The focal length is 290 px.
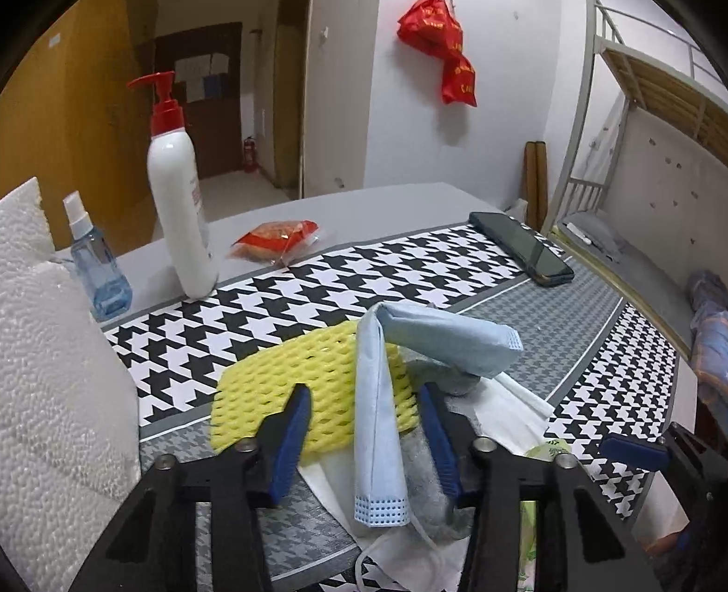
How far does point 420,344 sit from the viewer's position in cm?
13.5

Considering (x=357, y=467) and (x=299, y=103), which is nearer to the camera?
(x=357, y=467)

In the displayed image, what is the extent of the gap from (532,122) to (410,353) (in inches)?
88.22

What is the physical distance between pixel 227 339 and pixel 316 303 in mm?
78

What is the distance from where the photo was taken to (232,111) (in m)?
2.67

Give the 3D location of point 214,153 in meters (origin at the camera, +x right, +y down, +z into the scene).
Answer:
(-1.836, -1.792, 2.884)

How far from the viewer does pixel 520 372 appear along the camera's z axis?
188 millimetres

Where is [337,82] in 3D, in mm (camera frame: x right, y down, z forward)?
(-137, -1113, 1181)

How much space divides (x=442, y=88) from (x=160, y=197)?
1438 mm

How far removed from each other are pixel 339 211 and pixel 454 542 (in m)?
0.37

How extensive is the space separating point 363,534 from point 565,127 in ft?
8.27

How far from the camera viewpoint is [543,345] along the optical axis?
212 mm

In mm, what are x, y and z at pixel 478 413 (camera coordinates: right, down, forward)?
(71, 71, 156)

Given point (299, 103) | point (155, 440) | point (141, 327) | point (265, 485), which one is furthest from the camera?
point (299, 103)

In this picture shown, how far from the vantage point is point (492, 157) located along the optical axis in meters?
1.57

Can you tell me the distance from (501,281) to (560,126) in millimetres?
2277

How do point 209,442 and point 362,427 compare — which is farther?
point 209,442

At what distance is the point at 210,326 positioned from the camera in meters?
0.21

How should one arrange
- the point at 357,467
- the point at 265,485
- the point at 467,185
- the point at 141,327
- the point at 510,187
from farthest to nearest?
1. the point at 510,187
2. the point at 467,185
3. the point at 141,327
4. the point at 357,467
5. the point at 265,485

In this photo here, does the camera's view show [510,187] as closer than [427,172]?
No

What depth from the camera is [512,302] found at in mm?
253

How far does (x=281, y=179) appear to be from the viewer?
2.54 metres

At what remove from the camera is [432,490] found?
0.377ft
